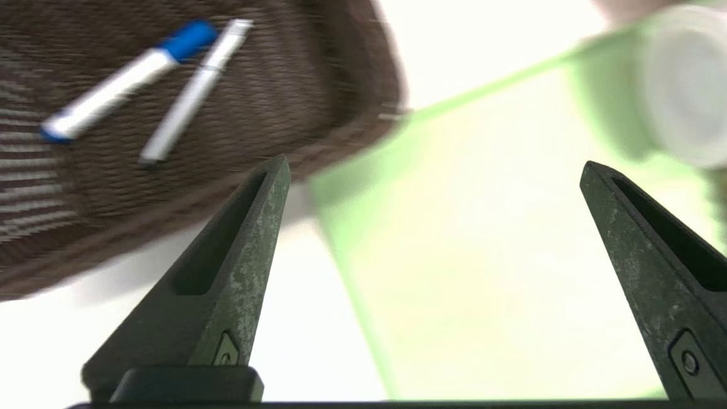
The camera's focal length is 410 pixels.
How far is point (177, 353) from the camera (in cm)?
6.2
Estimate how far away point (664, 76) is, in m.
0.289
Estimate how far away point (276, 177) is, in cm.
11.2
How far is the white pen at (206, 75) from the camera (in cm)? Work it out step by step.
True size: about 13.8 cm
Opposite edges: (147, 164), (244, 19)
Size in pixels = sqrt((244 - 147)^2 + (164 - 19)^2) = 174 px
Distance = focal length * true size / size in pixels = 410 * 13.8 / 174 = 32.5 cm
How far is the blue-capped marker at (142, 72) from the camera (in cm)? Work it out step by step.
True size: about 15.5 cm
Opposite edges: (46, 139), (211, 26)
Size in pixels = sqrt((211 - 46)^2 + (139 - 26)^2) = 200 px
Distance = focal length * true size / size in pixels = 410 * 15.5 / 200 = 31.8 cm
